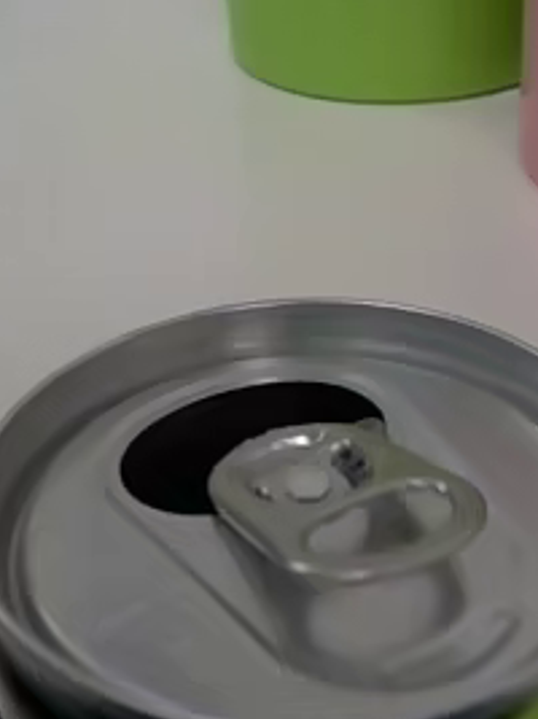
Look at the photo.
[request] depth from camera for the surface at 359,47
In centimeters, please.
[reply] 39.1 cm.
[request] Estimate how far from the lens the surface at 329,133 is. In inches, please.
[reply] 15.3 in.
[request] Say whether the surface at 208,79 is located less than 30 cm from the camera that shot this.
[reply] Nope.
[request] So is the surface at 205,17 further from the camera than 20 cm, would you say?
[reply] Yep.
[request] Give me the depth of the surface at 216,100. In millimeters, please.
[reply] 420 mm.
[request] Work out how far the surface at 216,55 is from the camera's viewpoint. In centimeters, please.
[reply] 46.4 cm.
